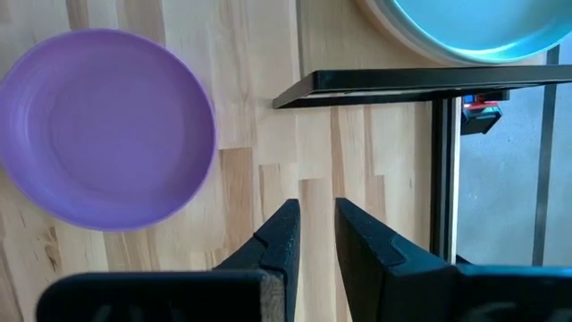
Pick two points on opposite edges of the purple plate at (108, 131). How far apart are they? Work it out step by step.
Real size: about 19.7 cm
Opposite edges: (108, 29), (108, 230)
Apparent size = 230 - 29 = 201 px
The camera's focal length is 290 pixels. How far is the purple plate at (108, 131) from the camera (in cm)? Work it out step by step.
Depth = focal length * real size / apparent size = 290 * 19.7 / 201 = 28.4 cm
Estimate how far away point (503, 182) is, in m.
1.495
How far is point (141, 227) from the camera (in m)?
0.299
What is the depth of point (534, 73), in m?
0.191
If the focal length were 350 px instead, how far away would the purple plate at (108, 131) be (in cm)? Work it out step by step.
Depth = focal length * real size / apparent size = 350 * 19.7 / 201 = 34.3 cm
